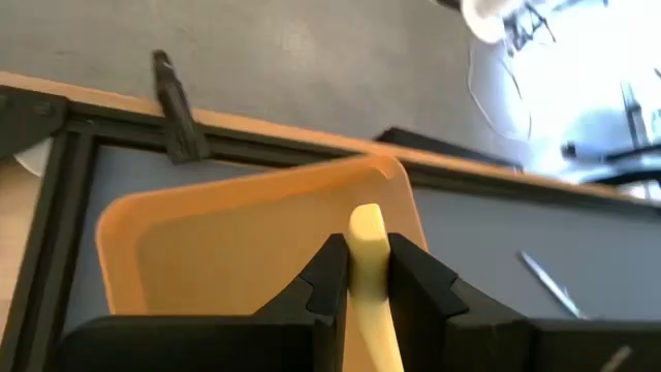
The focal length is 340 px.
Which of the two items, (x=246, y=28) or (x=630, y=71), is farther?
(x=630, y=71)

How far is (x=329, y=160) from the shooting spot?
0.282 m

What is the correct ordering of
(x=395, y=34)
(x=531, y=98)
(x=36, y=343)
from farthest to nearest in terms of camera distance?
(x=531, y=98)
(x=395, y=34)
(x=36, y=343)

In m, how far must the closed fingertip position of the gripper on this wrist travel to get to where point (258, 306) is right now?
0.163

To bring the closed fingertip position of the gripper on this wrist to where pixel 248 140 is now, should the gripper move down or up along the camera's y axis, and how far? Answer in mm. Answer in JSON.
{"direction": "up", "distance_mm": 56}

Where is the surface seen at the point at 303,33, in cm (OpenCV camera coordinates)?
(-12.0, -61.8, 131.9)

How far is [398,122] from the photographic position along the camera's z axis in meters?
1.420

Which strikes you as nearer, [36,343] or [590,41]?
[36,343]

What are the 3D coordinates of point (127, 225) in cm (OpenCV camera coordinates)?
(-12.6, 2.2, 20.4)

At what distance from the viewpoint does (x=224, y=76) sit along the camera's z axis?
1148 mm

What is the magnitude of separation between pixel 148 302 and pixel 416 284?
0.676 ft

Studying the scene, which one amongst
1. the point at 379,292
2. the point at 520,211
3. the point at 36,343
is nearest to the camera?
the point at 379,292

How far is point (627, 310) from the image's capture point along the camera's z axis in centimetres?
41.7

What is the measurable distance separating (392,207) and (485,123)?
5.300 feet

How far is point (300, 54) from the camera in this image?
1292 mm

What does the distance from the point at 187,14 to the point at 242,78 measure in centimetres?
27.7

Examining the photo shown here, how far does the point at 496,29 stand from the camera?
1794mm

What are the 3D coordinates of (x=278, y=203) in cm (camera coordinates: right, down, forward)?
(-4.3, 1.0, 26.3)

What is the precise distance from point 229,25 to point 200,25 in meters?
0.100

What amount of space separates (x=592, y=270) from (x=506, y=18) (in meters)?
1.973

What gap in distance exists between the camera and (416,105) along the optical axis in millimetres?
1486

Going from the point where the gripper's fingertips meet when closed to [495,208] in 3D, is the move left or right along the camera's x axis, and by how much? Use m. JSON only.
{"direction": "right", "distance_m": 0.165}

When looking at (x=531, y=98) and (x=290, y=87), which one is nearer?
(x=290, y=87)

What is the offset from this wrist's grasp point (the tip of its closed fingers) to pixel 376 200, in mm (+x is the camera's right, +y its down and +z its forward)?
(24, -10, 158)

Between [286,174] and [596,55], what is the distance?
2.914 meters

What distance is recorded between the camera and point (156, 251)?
8.82 inches

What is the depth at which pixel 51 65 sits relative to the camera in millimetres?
943
